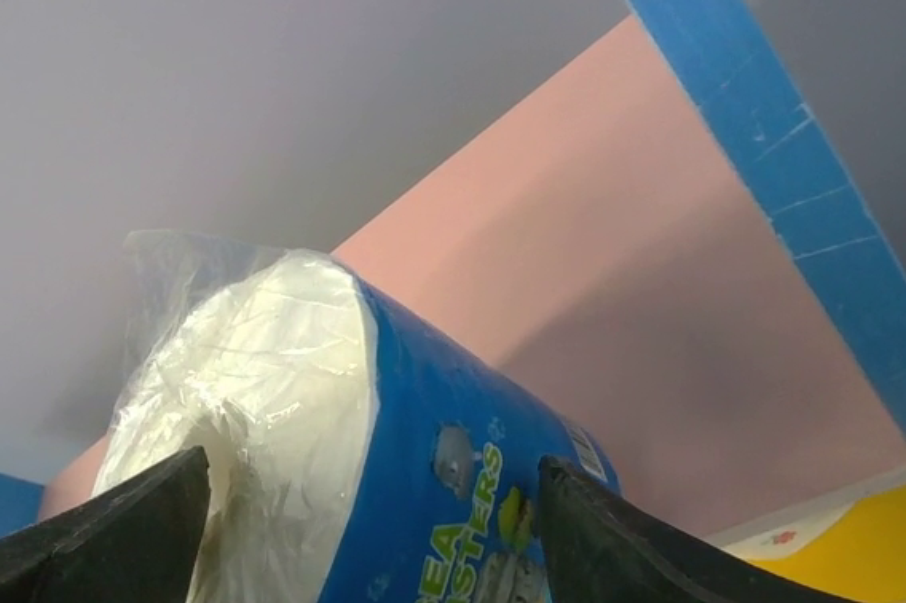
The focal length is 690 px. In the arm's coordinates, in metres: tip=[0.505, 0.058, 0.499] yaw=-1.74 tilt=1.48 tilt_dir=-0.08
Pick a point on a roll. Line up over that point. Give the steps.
Roll: at (410, 544)
Going straight down, the gripper lands at: (368, 466)
Gap right in the picture ≈ 0.013 m
Gap up in the picture ≈ -0.021 m
Picture right, in the arm's axes = (cos(yaw), sin(yaw)) = (cos(-1.74), sin(-1.74)) = (-0.168, -0.986)
Picture up, in the arm's axes = (-sin(yaw), cos(yaw)) = (0.986, -0.168)
Move = gap right × picture right + gap up × picture up = 0.013 × (-0.168, -0.986) + (-0.021) × (0.986, -0.168) = (-0.023, -0.009) m
Target = tip + move = (0.505, 0.058) + (-0.023, -0.009) = (0.482, 0.049) m
Length of the move = √((-0.023)² + (-0.009)²) = 0.025 m
Lined up before the move (within 0.02 m)? 0.025 ≥ 0.02, so no
